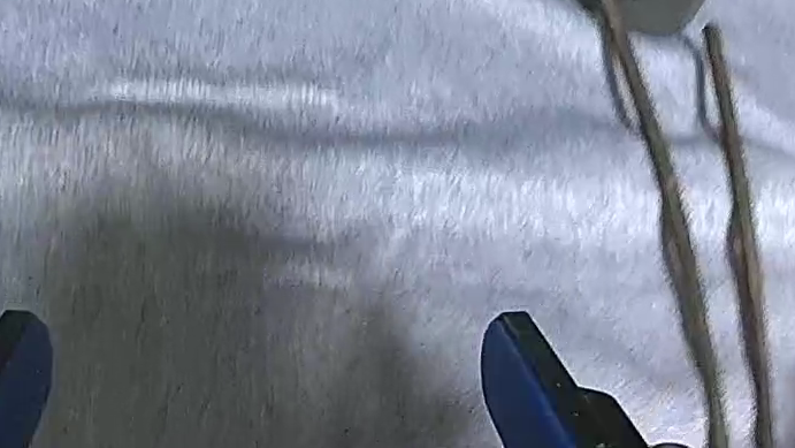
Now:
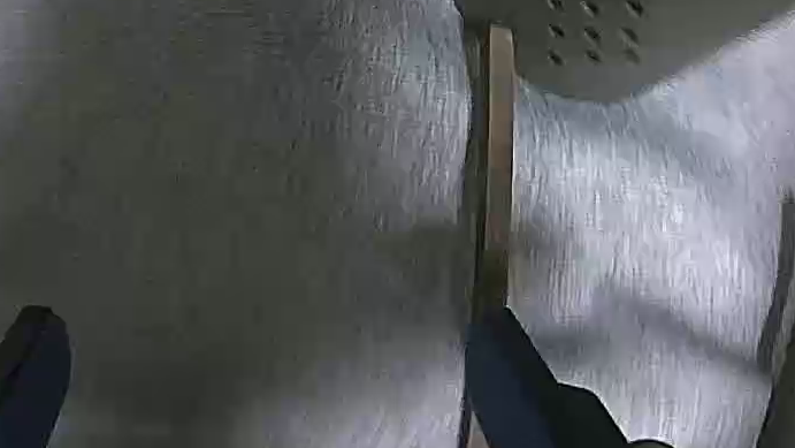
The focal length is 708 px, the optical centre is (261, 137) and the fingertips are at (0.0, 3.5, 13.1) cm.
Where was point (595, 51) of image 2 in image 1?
out of view
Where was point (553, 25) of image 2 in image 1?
out of view
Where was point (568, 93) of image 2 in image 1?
[643, 26]
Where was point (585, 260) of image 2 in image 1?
[680, 107]
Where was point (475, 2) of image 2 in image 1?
out of view
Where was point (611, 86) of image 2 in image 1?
[664, 11]
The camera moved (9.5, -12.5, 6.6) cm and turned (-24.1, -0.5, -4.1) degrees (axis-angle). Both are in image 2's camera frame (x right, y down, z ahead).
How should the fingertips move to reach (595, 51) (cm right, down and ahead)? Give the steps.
Same point in image 1: out of view, so can't triangulate
Depth ≈ 12.8 cm
Right of the camera ≈ 6.6 cm
Down from the camera ≈ -1.7 cm
Offset = (right, down, depth) - fingertips = (6.6, -1.7, 12.8) - (0.0, 3.5, 13.1) = (6.6, -5.2, -0.3) cm
If I closed now, would that point be between the fingertips? no
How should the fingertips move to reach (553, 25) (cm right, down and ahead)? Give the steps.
Same point in image 1: out of view, so can't triangulate
Depth ≈ 13.1 cm
Right of the camera ≈ 5.8 cm
Down from the camera ≈ -2.2 cm
Offset = (right, down, depth) - fingertips = (5.8, -2.2, 13.1) - (0.0, 3.5, 13.1) = (5.8, -5.7, 0.0) cm
If I closed now, would that point be between the fingertips? no
